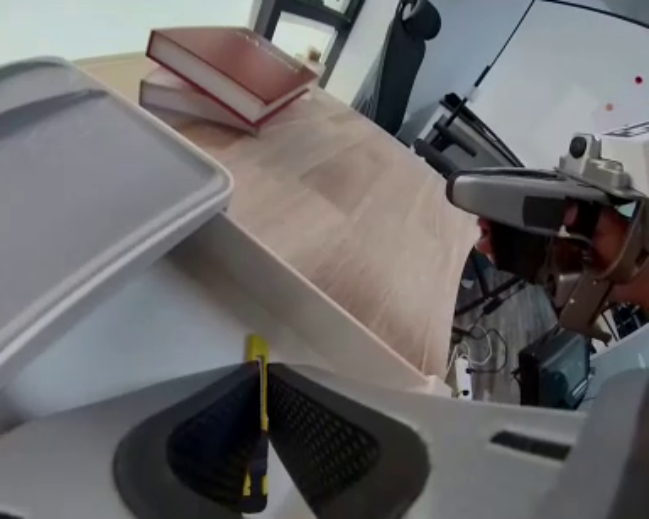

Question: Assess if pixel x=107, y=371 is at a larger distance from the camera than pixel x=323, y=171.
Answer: no

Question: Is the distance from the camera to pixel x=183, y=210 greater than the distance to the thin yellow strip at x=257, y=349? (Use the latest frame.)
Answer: no

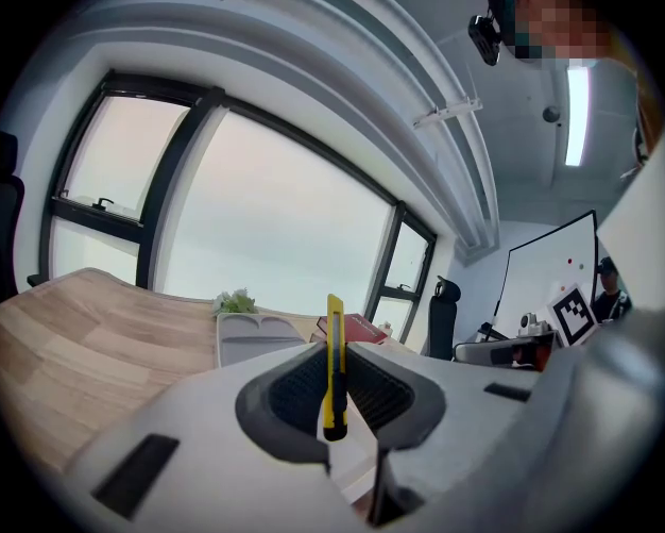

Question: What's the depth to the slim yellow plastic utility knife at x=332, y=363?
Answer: The depth is 103 mm.

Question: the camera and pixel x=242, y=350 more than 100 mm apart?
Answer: yes

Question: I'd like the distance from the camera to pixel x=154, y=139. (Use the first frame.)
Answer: Its depth is about 121 mm.

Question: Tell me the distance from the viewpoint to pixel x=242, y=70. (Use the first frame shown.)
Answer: Approximately 236 mm.

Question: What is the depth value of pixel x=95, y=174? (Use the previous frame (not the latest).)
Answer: Approximately 89 mm.

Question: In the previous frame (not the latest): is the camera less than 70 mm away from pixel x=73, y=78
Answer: no

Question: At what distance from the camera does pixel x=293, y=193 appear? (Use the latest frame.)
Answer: Depth: 941 mm.

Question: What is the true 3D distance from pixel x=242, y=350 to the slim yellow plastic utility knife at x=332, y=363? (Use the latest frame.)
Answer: Close to 242 mm.

